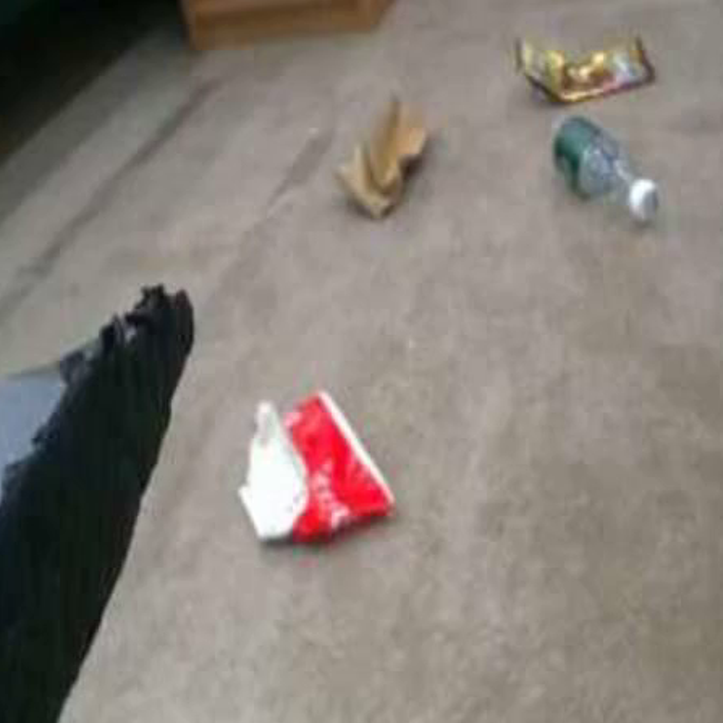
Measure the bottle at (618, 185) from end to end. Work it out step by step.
Actual size ≈ 15.3 cm
Edge pixels: (555, 132), (654, 215)
Apparent size = √((654 - 555)² + (215 - 132)²) = 129 px
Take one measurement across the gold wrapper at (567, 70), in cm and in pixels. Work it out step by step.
Actual size ≈ 19.8 cm
Edge pixels: (520, 71), (652, 69)
Apparent size = √((652 - 520)² + (71 - 69)²) = 132 px
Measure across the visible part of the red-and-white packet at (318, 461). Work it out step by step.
Actual size ≈ 11.6 cm
Edge pixels: (240, 492), (362, 444)
Apparent size = √((362 - 240)² + (492 - 444)²) = 131 px
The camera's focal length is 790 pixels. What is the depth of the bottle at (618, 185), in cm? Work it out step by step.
Distance = focal length · actual size / apparent size = 790 · 15.3 / 129 = 93.7 cm
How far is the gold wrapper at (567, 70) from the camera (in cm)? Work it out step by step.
Distance = focal length · actual size / apparent size = 790 · 19.8 / 132 = 118.5 cm
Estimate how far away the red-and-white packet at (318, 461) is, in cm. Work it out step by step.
Distance = focal length · actual size / apparent size = 790 · 11.6 / 131 = 70.0 cm
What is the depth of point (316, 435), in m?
0.734
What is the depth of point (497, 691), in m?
0.545
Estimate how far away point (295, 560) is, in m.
0.660
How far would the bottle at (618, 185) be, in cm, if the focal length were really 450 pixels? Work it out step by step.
Distance = focal length · actual size / apparent size = 450 · 15.3 / 129 = 53.4 cm
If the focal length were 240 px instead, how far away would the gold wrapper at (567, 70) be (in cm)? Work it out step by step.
Distance = focal length · actual size / apparent size = 240 · 19.8 / 132 = 36.0 cm
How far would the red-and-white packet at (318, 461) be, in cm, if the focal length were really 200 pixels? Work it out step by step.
Distance = focal length · actual size / apparent size = 200 · 11.6 / 131 = 17.7 cm
